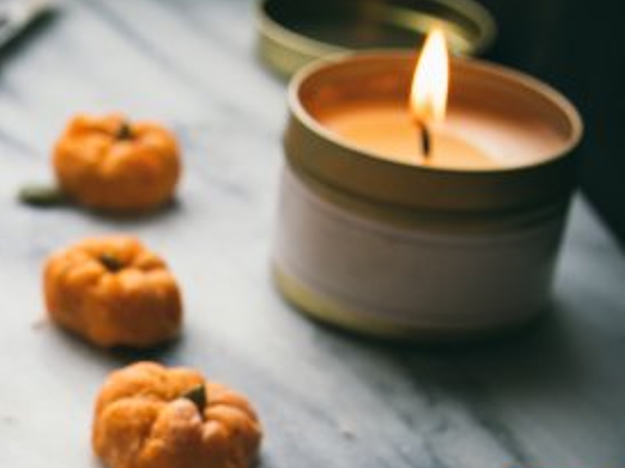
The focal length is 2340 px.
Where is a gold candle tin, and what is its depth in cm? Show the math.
Pixel: (419, 207)
Edge pixels: (276, 226), (573, 182)
Size in the image = √((573 − 276)² + (226 − 182)²) = 300 px
Actual size ≈ 7.7 cm
Distance from the camera = focal length × actual size / size in the image = 2340 × 7.7 / 300 = 60.1 cm
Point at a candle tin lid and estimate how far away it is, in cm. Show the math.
Pixel: (362, 17)
Edge pixels: (257, 21), (489, 14)
Size in the image = √((489 − 257)² + (21 − 14)²) = 232 px
Actual size ≈ 7.5 cm
Distance from the camera = focal length × actual size / size in the image = 2340 × 7.5 / 232 = 75.6 cm
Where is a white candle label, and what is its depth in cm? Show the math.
Pixel: (414, 264)
Edge pixels: (276, 241), (548, 287)
Size in the image = √((548 − 276)² + (287 − 241)²) = 276 px
Actual size ≈ 7.1 cm
Distance from the camera = focal length × actual size / size in the image = 2340 × 7.1 / 276 = 60.2 cm
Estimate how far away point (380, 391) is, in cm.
59.3
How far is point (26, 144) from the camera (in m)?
0.697
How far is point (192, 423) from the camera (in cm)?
55.1
